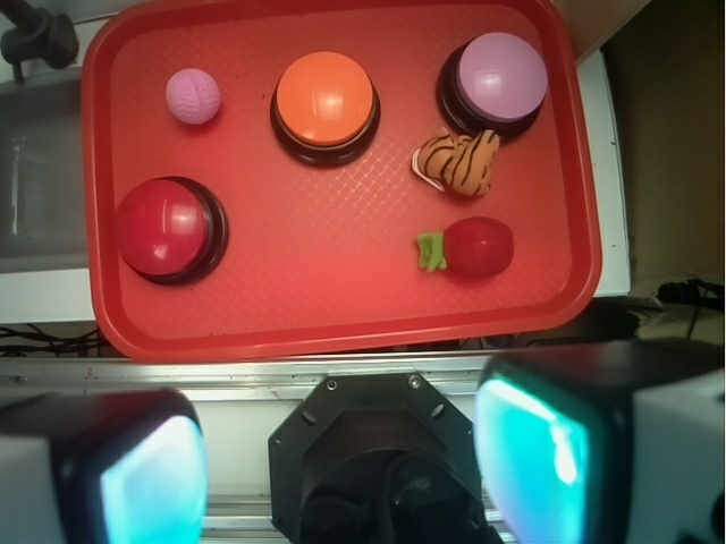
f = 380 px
Input: Compute the depth of the spot at (19, 150) in camera coordinates. In centimetres, please. Don't use digits.
Output: Thirty centimetres.
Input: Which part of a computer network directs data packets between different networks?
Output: A router
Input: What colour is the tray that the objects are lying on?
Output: The tray is red.
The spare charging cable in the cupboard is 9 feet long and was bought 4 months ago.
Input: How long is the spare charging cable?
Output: 9 feet
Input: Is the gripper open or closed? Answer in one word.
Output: Open
Input: If I'm looking through this camera, how far away is the small fuzzy red toy fruit at (479, 248)? In centimetres, please. Don't use digits.
Output: Twenty-seven centimetres.
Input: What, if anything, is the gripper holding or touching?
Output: Nothing
